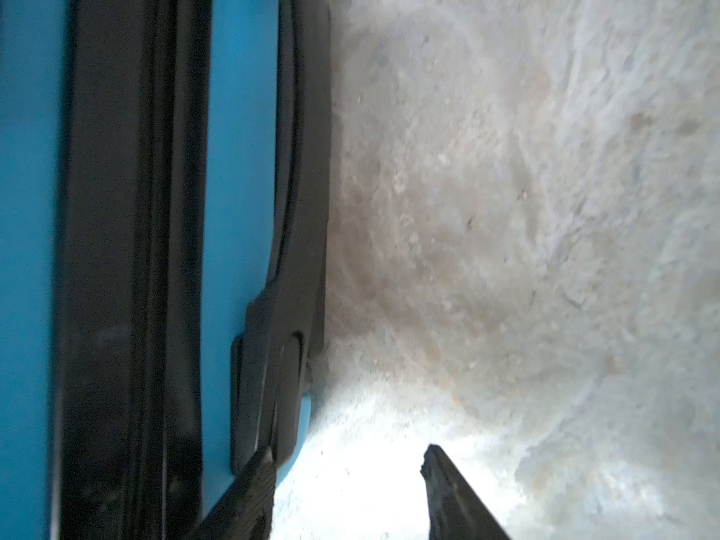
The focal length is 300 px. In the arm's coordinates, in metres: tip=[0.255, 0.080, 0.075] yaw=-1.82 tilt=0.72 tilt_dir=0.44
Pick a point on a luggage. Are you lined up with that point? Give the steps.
Luggage: pixel (128, 128)
Spot straight below the gripper: (401, 406)
Offset right in the image ~ -0.025 m
Offset up in the image ~ 0.082 m
Image right, in the arm's axes = (cos(yaw), sin(yaw)) = (cos(-1.82), sin(-1.82)) = (-0.247, -0.969)
Image up, in the arm's axes = (-sin(yaw), cos(yaw)) = (0.969, -0.247)
Move = offset right * image right + offset up * image up = -0.025 * (-0.247, -0.969) + 0.082 * (0.969, -0.247) = (0.086, 0.004) m
Target = tip + move = (0.255, 0.080) + (0.086, 0.004) = (0.341, 0.084) m
Distance to move = sqrt(0.086**2 + 0.004**2) = 0.086 m
Lined up (within 0.02 m)? 0.086 >= 0.02, so no
